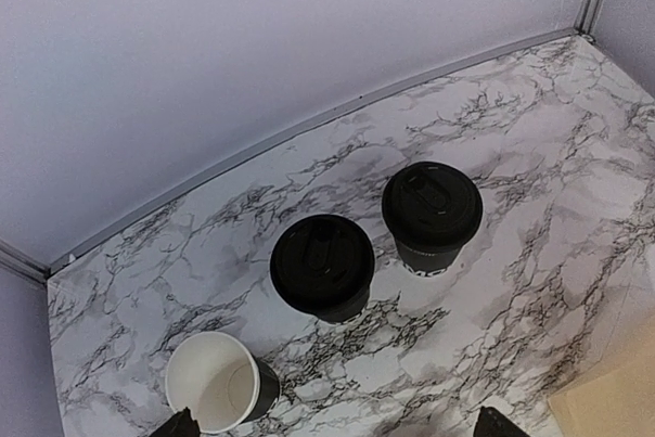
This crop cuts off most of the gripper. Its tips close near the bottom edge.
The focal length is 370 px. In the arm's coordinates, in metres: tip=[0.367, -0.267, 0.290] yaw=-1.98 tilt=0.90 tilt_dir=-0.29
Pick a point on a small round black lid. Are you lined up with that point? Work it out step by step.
Small round black lid: at (432, 203)
Where the gripper would land, going straight down: (379, 418)
Error right in the picture ≈ 0.060 m
Error up in the picture ≈ 0.169 m
Picture right, in the arm's axes = (cos(yaw), sin(yaw)) = (cos(-1.98), sin(-1.98)) = (-0.398, -0.917)
Picture up, in the arm's axes = (-sin(yaw), cos(yaw)) = (0.917, -0.398)
Move = error right × picture right + error up × picture up = 0.060 × (-0.398, -0.917) + 0.169 × (0.917, -0.398) = (0.131, -0.122) m
Goal = tip + move = (0.367, -0.267) + (0.131, -0.122) = (0.498, -0.389) m
Length of the move = √(0.131² + (-0.122)²) = 0.179 m
Lined up (within 0.02 m)? 0.179 ≥ 0.02, so no
